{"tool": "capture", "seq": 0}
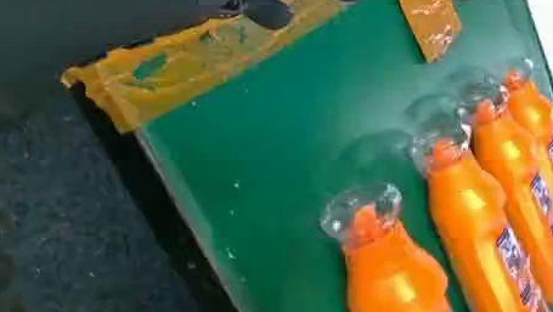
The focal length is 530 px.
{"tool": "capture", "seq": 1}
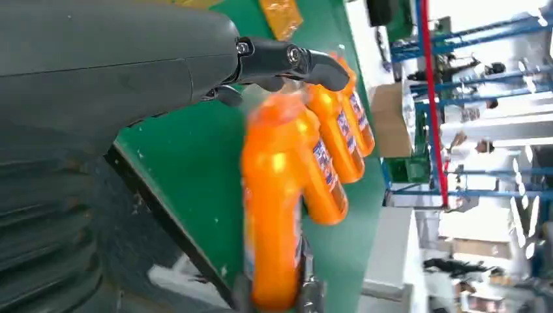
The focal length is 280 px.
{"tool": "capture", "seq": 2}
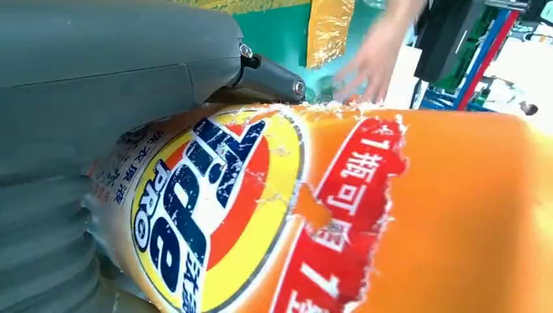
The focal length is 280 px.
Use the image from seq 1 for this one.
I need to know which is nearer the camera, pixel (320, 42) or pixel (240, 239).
Pixel (240, 239).
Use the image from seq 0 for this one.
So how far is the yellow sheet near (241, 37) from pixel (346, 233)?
16.1 cm.
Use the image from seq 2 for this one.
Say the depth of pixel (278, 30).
34.5 cm.
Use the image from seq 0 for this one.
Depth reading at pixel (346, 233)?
39.2 cm.
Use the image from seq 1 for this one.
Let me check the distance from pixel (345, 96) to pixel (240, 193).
32.5 cm.
